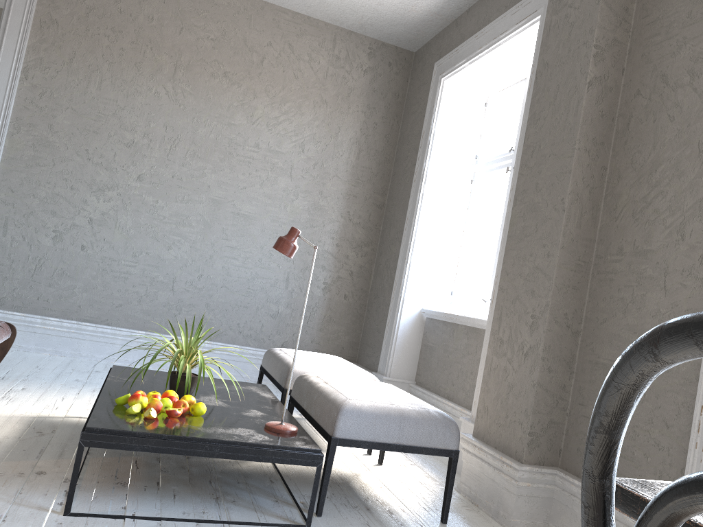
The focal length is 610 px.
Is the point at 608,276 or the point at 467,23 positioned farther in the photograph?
the point at 467,23

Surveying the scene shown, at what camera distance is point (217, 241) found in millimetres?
5225

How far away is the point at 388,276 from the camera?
5322mm

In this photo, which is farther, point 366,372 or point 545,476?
point 366,372

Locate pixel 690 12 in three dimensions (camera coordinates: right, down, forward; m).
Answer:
(1.33, -1.07, 2.58)

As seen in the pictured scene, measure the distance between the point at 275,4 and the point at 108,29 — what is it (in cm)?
141

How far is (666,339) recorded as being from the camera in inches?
13.2

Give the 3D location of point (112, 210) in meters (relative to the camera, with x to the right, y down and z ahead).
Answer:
(-2.15, -0.43, 4.94)

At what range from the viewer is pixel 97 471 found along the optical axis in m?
2.46

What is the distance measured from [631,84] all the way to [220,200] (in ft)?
11.5

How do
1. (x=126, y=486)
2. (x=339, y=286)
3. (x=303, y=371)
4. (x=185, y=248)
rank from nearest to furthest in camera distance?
(x=126, y=486) < (x=303, y=371) < (x=185, y=248) < (x=339, y=286)

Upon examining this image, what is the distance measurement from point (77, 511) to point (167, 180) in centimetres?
348

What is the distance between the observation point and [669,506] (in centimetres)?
38

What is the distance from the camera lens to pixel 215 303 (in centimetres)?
522

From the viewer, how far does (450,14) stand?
4.98m

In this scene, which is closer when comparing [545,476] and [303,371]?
[545,476]

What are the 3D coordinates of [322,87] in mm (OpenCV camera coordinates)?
(-504, -1602, 5532)

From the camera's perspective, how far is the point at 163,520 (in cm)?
211

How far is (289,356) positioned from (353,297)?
1.99 metres

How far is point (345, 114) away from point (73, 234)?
2534 millimetres

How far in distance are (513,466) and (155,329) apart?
135 inches

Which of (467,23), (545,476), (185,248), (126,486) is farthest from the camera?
(185,248)

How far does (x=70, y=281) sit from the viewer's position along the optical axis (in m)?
4.84
